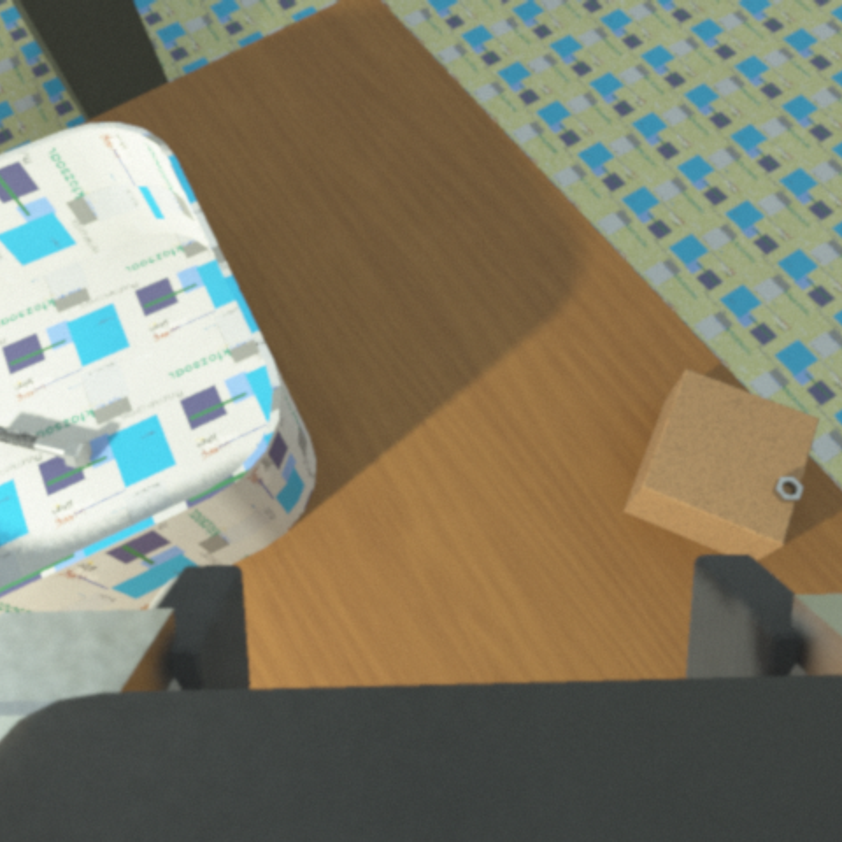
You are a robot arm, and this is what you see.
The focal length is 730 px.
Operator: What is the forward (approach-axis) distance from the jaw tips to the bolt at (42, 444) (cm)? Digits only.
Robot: 24.2
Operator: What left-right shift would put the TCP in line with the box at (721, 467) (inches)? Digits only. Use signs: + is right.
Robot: 5.0
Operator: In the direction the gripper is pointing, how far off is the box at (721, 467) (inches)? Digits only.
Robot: 7.5
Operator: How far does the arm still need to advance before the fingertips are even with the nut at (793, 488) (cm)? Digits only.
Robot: 18.1
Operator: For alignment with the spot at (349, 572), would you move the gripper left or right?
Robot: left
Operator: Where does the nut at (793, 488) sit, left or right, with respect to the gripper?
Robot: right
